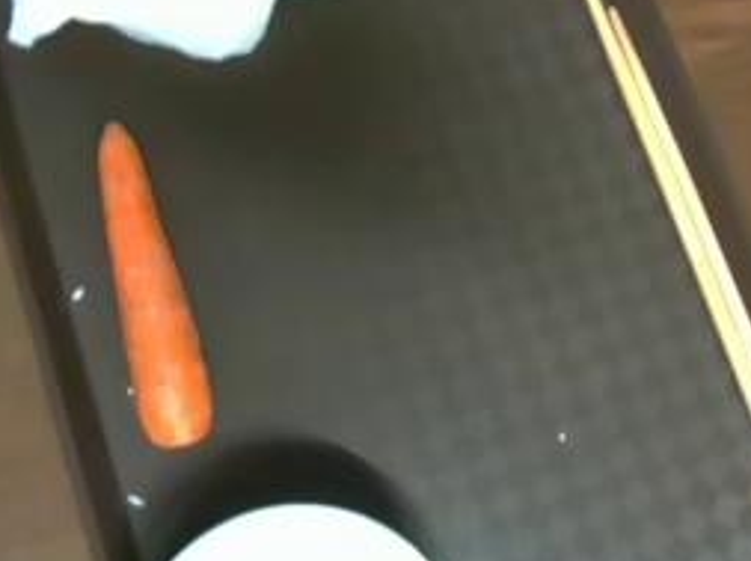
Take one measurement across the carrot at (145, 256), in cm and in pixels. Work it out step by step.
Physical size: about 13.4 cm
Endpoints: (119, 127), (183, 444)
Apparent size = sqrt((183 - 119)^2 + (444 - 127)^2) = 323 px
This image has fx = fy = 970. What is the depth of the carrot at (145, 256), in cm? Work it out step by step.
Distance from the camera = focal length * physical size / apparent size = 970 * 13.4 / 323 = 40.2 cm
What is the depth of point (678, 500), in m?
0.40
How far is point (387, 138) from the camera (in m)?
0.42
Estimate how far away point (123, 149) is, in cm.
39.5
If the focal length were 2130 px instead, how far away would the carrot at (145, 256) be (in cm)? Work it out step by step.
Distance from the camera = focal length * physical size / apparent size = 2130 * 13.4 / 323 = 88.4 cm
